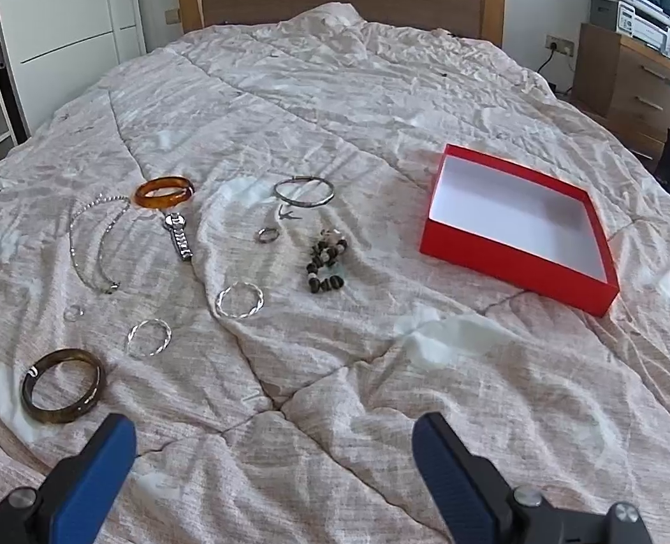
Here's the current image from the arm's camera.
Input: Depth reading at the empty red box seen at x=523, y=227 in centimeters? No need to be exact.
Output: 42
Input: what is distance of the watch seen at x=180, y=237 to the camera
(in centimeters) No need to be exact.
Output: 38
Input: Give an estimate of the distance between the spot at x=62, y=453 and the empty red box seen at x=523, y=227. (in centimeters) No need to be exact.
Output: 49
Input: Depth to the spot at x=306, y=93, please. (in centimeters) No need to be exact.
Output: 77
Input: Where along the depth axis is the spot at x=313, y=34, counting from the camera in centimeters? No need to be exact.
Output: 124
